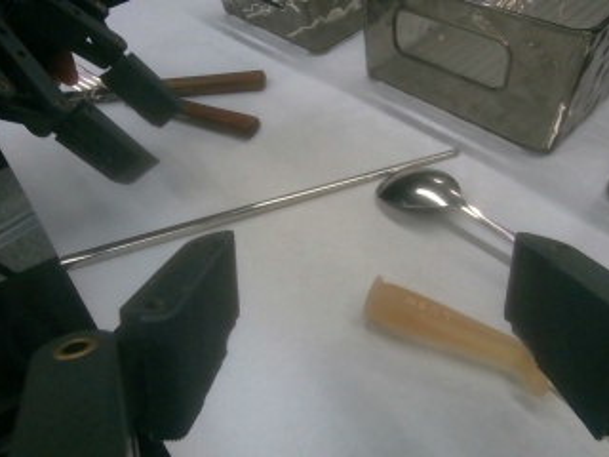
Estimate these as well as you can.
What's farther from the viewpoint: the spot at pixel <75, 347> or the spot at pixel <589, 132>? the spot at pixel <589, 132>
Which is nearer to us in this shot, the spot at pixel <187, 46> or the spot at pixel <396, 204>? the spot at pixel <396, 204>
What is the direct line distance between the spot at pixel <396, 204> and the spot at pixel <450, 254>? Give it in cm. 4.1 cm
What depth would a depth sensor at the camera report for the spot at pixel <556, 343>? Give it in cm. 7.9 cm
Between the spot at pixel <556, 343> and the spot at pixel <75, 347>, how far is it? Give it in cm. 8.7 cm
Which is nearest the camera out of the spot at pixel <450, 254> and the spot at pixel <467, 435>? the spot at pixel <467, 435>
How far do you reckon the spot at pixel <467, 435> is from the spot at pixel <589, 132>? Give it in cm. 20.0 cm
